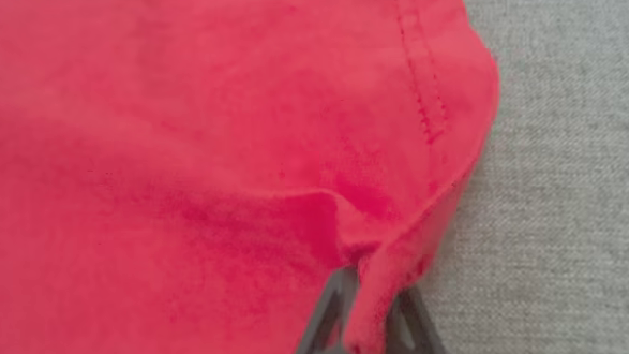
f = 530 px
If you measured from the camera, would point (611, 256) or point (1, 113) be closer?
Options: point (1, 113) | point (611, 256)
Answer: point (611, 256)
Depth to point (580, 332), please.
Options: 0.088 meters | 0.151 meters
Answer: 0.088 meters
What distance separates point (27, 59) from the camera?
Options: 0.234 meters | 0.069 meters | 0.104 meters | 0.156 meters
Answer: 0.156 meters
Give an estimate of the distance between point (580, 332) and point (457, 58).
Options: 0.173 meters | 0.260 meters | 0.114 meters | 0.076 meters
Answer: 0.076 meters
